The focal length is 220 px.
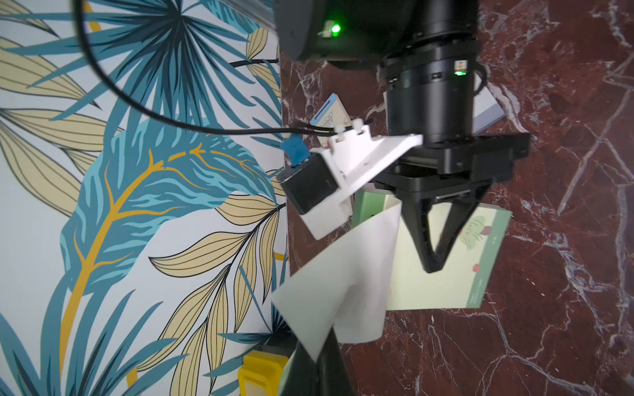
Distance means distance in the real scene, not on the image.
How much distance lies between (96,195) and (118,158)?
0.07 meters

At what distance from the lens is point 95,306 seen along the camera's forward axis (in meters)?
0.41

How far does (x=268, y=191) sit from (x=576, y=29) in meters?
0.64

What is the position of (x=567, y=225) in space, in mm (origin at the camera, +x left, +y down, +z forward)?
(-325, 34, 285)

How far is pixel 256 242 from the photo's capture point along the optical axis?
63.6 cm

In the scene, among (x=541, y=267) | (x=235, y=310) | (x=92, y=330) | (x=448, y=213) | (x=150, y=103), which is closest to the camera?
(x=448, y=213)

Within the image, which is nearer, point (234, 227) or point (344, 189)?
point (344, 189)

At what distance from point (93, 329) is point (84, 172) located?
0.27 meters

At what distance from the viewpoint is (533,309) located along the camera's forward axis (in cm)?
30.7

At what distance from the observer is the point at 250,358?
0.53m

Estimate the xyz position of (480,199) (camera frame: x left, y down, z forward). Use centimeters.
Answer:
(-12.1, 0.1, 16.3)

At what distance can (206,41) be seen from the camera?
0.58 meters

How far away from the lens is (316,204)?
0.14 meters

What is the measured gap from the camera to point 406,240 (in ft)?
0.57

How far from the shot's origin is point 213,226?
55.9 cm

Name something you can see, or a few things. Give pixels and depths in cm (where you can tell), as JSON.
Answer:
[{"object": "page", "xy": [346, 273]}, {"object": "table", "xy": [548, 240], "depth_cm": 29.7}]

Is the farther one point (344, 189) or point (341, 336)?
point (344, 189)

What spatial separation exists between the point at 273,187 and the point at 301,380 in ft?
2.12
